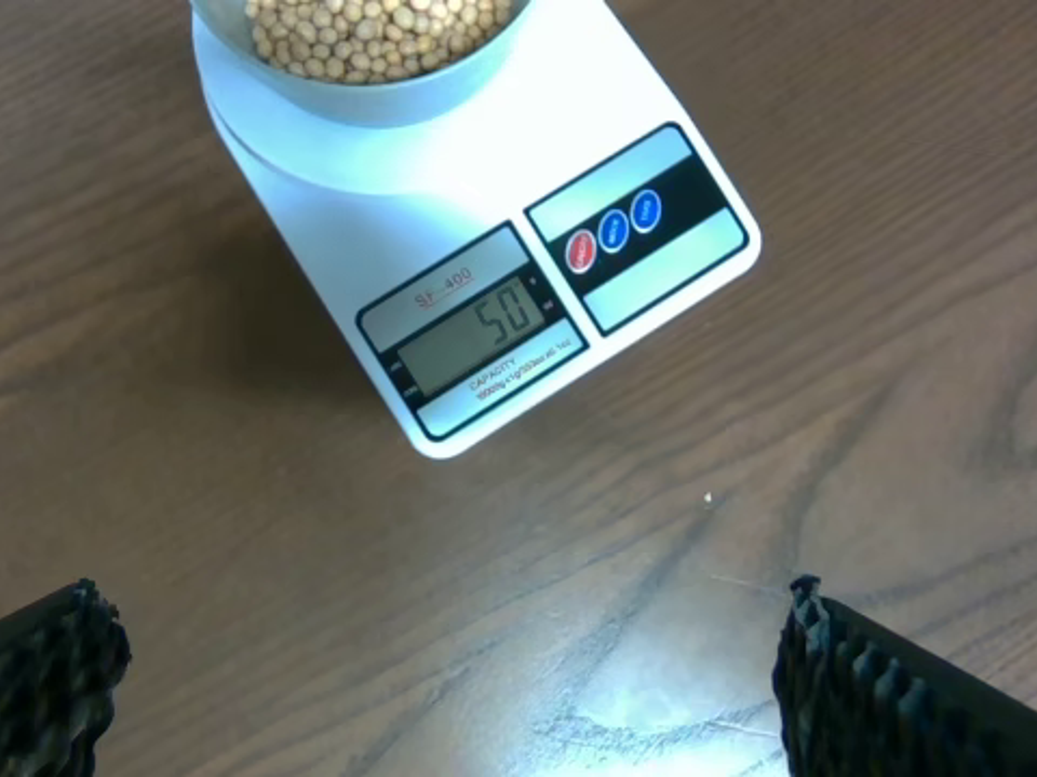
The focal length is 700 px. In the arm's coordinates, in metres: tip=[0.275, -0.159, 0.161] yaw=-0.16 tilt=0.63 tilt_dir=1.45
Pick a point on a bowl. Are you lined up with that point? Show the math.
Bowl: at (398, 104)
Where the gripper would land, going straight down: (461, 560)
Error right in the image ≈ -0.021 m
Error up in the image ≈ 0.142 m
Image right, in the arm's axes = (cos(yaw), sin(yaw)) = (cos(-0.16), sin(-0.16)) = (0.987, -0.159)
Image up, in the arm's axes = (-sin(yaw), cos(yaw)) = (0.159, 0.987)
Move = error right * image right + error up * image up = -0.021 * (0.987, -0.159) + 0.142 * (0.159, 0.987) = (0.002, 0.143) m
Goal = tip + move = (0.275, -0.159) + (0.002, 0.143) = (0.277, -0.016) m
Distance to move = sqrt(0.002^2 + 0.143^2) = 0.143 m
Lined up (within 0.02 m)? 0.143 >= 0.02, so no
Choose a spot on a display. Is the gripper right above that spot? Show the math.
Display: at (500, 316)
Where the gripper would land, going straight down: (461, 560)
Error right in the image ≈ 0.013 m
Error up in the image ≈ 0.087 m
Image right, in the arm's axes = (cos(yaw), sin(yaw)) = (cos(-0.16), sin(-0.16)) = (0.987, -0.159)
Image up, in the arm's axes = (-sin(yaw), cos(yaw)) = (0.159, 0.987)
Move = error right * image right + error up * image up = 0.013 * (0.987, -0.159) + 0.087 * (0.159, 0.987) = (0.027, 0.084) m
Goal = tip + move = (0.275, -0.159) + (0.027, 0.084) = (0.302, -0.075) m
Distance to move = sqrt(0.027^2 + 0.084^2) = 0.088 m
Lined up (within 0.02 m)? 0.088 >= 0.02, so no
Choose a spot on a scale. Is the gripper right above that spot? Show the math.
Scale: at (508, 229)
Where the gripper would land, going straight down: (461, 560)
Error right in the image ≈ 0.016 m
Error up in the image ≈ 0.119 m
Image right, in the arm's axes = (cos(yaw), sin(yaw)) = (cos(-0.16), sin(-0.16)) = (0.987, -0.159)
Image up, in the arm's axes = (-sin(yaw), cos(yaw)) = (0.159, 0.987)
Move = error right * image right + error up * image up = 0.016 * (0.987, -0.159) + 0.119 * (0.159, 0.987) = (0.035, 0.115) m
Goal = tip + move = (0.275, -0.159) + (0.035, 0.115) = (0.310, -0.044) m
Distance to move = sqrt(0.035^2 + 0.115^2) = 0.120 m
Lined up (within 0.02 m)? 0.120 >= 0.02, so no
